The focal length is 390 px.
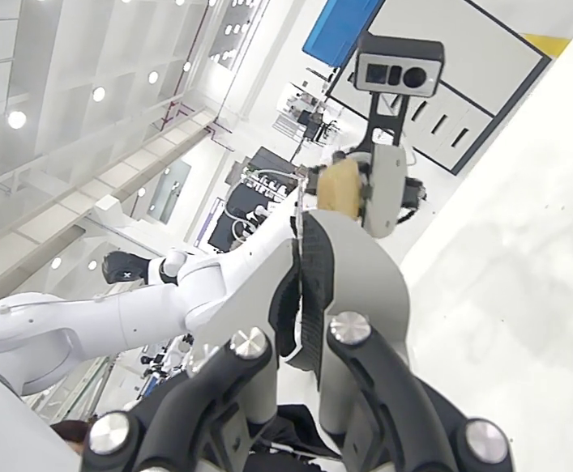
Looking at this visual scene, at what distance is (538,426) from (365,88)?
29.1 cm

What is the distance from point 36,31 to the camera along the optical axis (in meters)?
3.613

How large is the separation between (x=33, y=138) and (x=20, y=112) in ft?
1.164

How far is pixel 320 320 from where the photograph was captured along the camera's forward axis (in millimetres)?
105

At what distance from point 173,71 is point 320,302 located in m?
6.828

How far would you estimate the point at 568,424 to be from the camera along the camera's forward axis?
268 mm

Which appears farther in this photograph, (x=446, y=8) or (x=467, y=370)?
(x=446, y=8)

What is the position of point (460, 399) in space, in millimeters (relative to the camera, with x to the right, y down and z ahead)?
(174, 162, 386)

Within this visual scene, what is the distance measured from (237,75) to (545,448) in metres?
6.448

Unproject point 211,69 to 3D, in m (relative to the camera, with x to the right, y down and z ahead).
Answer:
(-1.186, -2.679, 6.134)

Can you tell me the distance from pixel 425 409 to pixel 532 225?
0.417 meters

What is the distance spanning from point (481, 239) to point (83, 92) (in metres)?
5.187

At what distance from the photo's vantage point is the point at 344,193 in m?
0.234

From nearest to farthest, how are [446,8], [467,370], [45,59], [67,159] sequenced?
[467,370] → [446,8] → [45,59] → [67,159]

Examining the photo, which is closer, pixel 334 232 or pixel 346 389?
pixel 346 389

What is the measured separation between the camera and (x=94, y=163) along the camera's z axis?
17.474 feet

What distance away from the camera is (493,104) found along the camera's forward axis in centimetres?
196.2

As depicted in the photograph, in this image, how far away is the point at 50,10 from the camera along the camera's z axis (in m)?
3.575

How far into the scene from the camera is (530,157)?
47.3 cm

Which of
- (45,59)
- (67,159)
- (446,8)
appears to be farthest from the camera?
(67,159)

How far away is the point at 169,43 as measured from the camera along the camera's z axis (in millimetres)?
5657

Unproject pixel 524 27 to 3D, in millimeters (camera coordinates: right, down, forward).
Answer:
(1500, -1315, 2406)

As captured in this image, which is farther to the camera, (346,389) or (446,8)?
(446,8)
